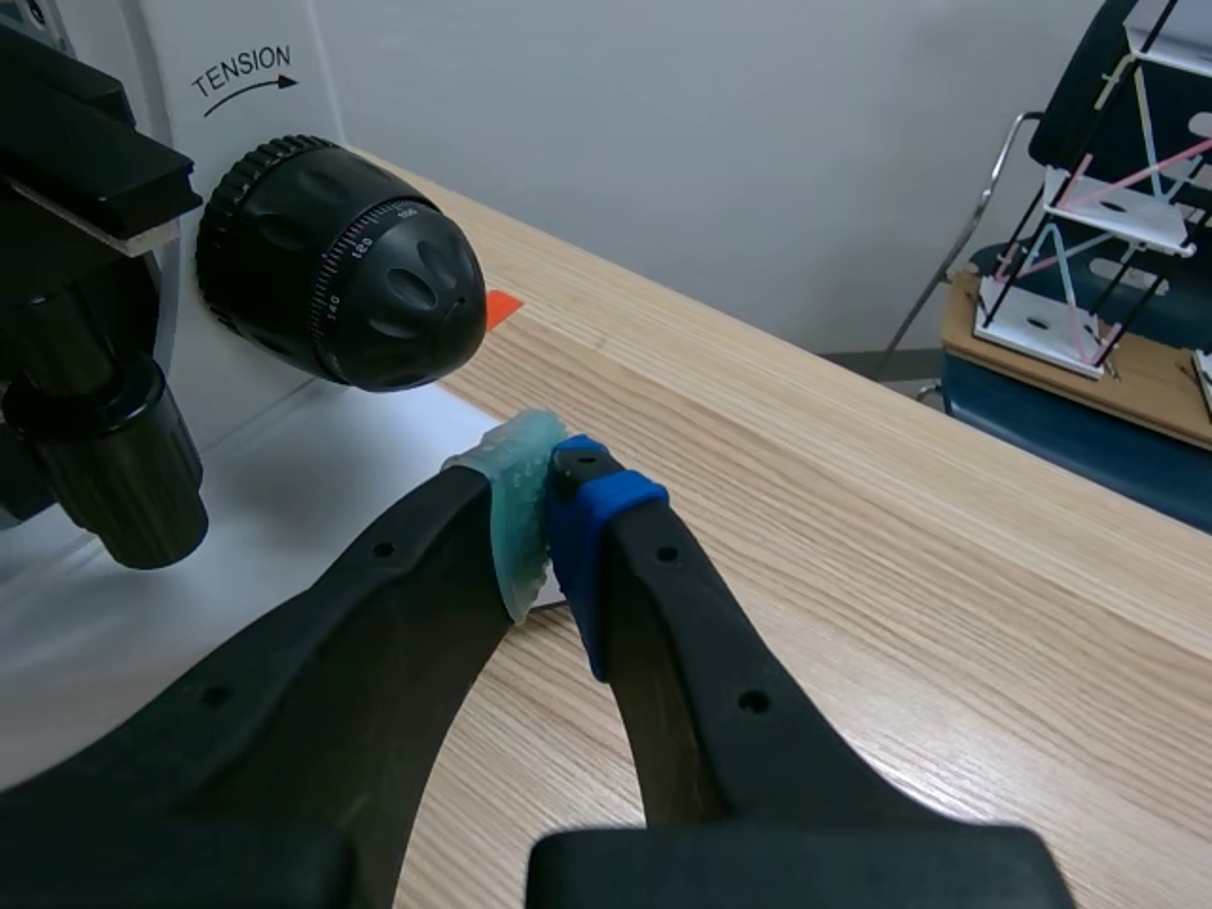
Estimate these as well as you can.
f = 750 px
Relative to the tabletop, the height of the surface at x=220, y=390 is 90 mm.
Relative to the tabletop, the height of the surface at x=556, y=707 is 0 mm.
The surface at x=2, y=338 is 150 mm above the tabletop.
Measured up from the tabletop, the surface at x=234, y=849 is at 188 mm.
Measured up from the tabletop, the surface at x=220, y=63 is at 170 mm.
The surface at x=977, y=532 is 0 mm above the tabletop.
